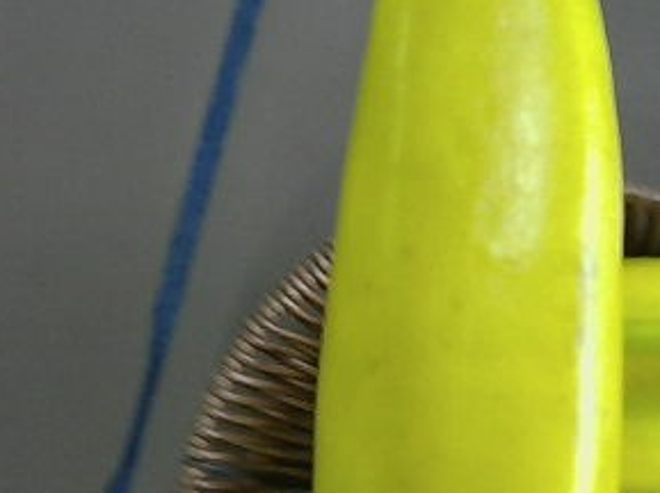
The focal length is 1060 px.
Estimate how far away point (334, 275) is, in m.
0.156
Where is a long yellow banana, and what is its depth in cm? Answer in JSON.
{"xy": [471, 352], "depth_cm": 13.6}
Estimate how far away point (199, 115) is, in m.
0.384
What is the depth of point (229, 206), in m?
0.378
